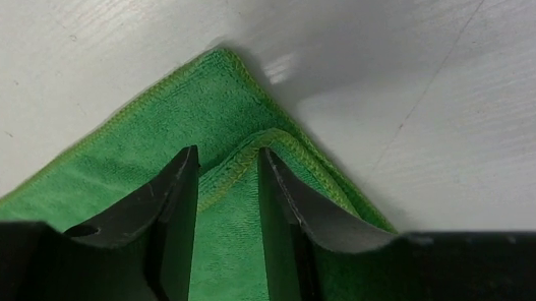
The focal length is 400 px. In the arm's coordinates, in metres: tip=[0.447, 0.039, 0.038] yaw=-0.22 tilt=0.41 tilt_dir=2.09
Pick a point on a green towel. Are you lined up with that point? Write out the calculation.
Green towel: pixel (210, 106)
Spot straight below the gripper: (246, 114)
Gap right in the image ≈ -0.017 m
Gap up in the image ≈ 0.001 m
Image right, in the arm's axes = (cos(yaw), sin(yaw)) = (cos(-0.22), sin(-0.22)) = (0.976, -0.218)
Image up, in the arm's axes = (-sin(yaw), cos(yaw)) = (0.218, 0.976)
Move = gap right × image right + gap up × image up = -0.017 × (0.976, -0.218) + 0.001 × (0.218, 0.976) = (-0.016, 0.005) m
Goal = tip + move = (0.447, 0.039) + (-0.016, 0.005) = (0.431, 0.044) m
Distance to move = √((-0.016)² + 0.005²) = 0.017 m
Lined up (within 0.02 m)? 0.017 < 0.02, so yes
